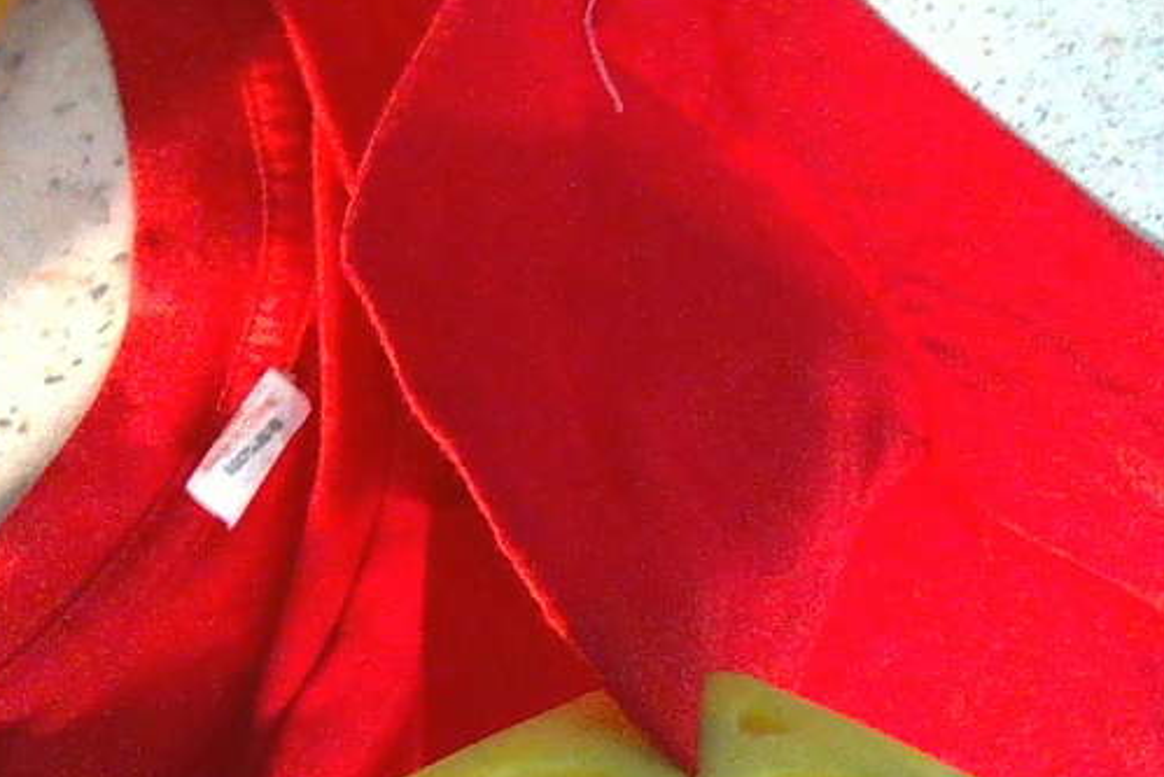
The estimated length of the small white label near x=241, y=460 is 2.7 centimeters.
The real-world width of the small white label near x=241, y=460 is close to 1.0 centimeters.
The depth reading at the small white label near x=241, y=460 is 16.5 centimeters.
